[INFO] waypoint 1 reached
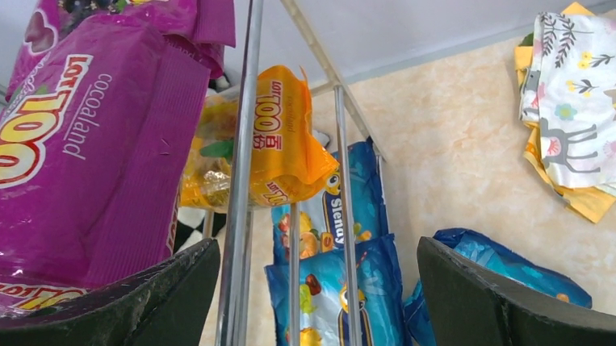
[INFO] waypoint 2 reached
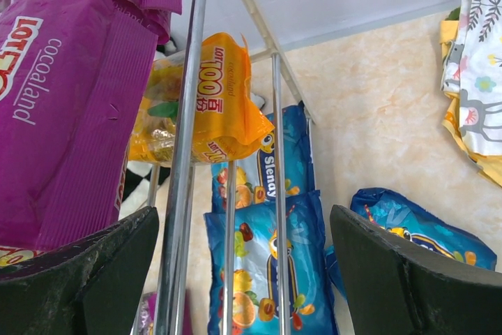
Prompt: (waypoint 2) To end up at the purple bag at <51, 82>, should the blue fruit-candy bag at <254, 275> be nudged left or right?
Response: Left.

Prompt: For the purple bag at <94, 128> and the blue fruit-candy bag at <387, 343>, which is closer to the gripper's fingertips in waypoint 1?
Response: The purple bag.

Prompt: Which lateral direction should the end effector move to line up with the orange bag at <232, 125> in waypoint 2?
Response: Left.

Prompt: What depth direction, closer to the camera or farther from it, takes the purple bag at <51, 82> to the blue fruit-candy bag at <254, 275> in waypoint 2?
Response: Farther.

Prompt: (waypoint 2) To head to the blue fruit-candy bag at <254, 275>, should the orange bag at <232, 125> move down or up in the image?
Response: Down.

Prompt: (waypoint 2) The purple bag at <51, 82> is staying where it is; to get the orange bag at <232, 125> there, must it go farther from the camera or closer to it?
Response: Closer.

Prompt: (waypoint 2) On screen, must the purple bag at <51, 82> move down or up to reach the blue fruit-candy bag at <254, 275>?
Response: Down.

